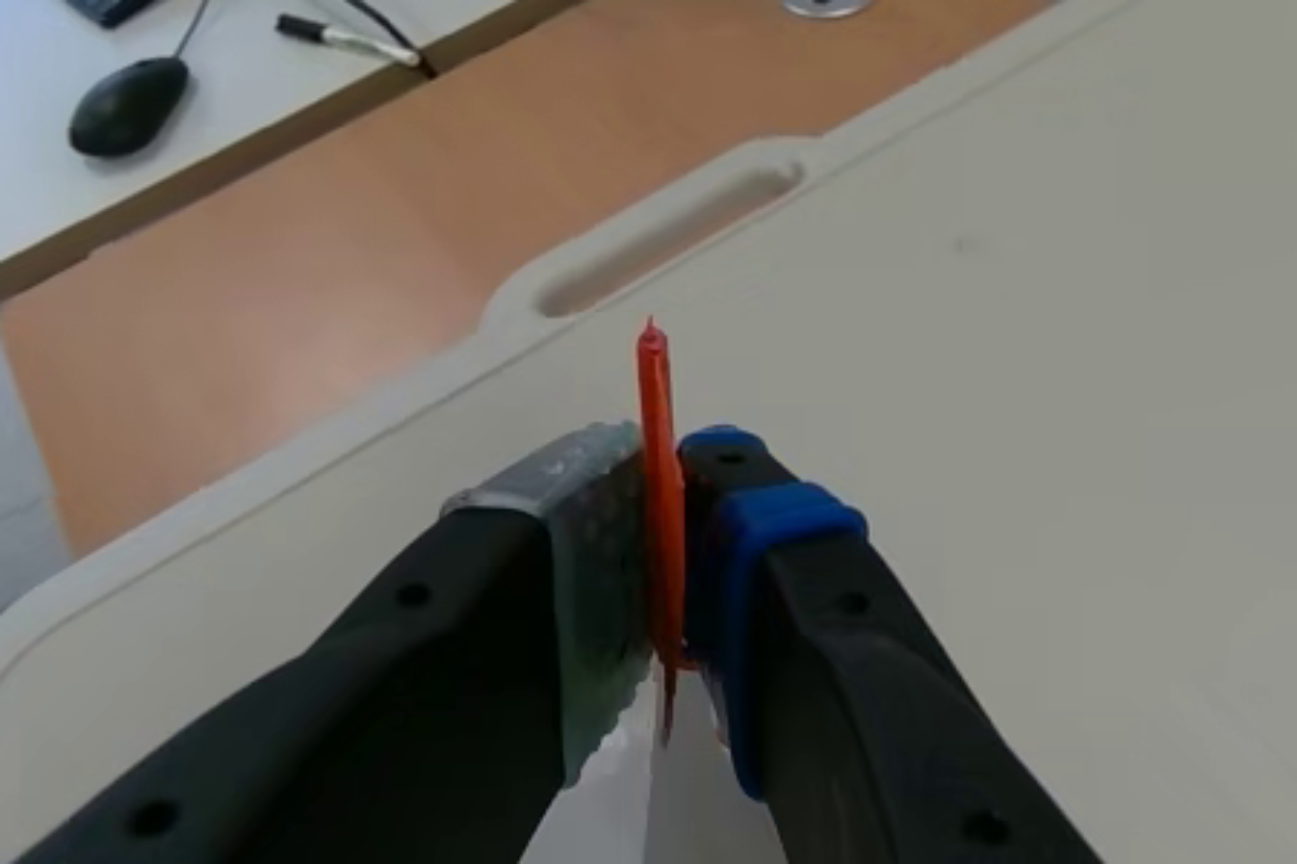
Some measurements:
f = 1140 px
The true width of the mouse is 57 millimetres.
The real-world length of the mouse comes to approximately 99 millimetres.
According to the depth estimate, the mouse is 776 millimetres from the camera.
